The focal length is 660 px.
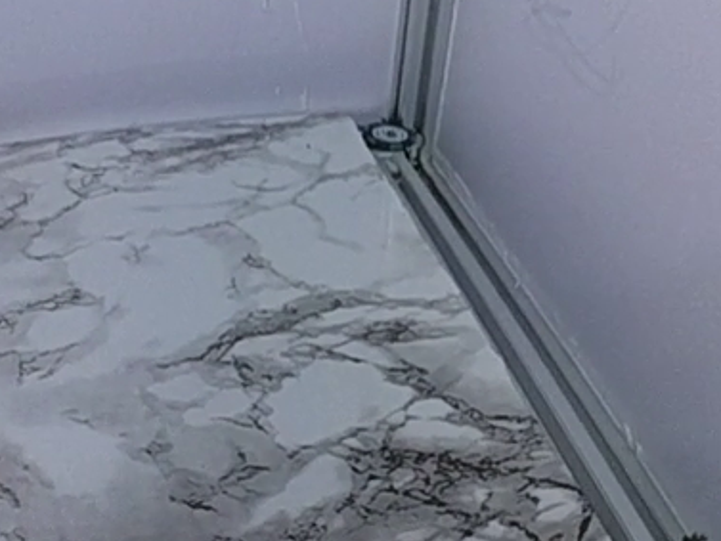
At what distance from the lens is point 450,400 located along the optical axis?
0.844 ft

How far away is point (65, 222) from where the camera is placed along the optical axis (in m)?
0.335

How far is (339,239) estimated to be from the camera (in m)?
0.340

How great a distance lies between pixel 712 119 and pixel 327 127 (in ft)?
0.897

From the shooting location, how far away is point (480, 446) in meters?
0.239

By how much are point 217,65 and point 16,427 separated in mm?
310

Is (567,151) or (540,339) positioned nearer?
(540,339)

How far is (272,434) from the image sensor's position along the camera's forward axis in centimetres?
23.7

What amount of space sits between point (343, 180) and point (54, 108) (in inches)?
8.85

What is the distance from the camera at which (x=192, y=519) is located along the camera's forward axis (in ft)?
0.672

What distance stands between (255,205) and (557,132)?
17.1 cm

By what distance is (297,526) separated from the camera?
8.13 inches

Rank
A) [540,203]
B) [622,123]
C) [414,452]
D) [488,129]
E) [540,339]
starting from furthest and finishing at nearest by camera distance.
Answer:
[488,129], [540,203], [540,339], [622,123], [414,452]

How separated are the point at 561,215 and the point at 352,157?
13.9cm

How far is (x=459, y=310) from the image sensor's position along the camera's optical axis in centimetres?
30.4

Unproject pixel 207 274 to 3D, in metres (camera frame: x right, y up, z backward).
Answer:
(-0.073, -0.002, -0.310)

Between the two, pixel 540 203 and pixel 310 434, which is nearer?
pixel 310 434

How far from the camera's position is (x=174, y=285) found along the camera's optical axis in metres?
0.300

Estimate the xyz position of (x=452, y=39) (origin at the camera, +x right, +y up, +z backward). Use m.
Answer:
(0.066, 0.168, -0.456)

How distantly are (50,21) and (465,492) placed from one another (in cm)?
39.3

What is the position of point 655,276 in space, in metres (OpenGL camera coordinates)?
(0.133, -0.003, -0.278)

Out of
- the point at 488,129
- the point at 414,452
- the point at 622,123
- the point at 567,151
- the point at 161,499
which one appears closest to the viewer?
the point at 161,499

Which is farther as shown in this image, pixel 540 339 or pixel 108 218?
pixel 108 218
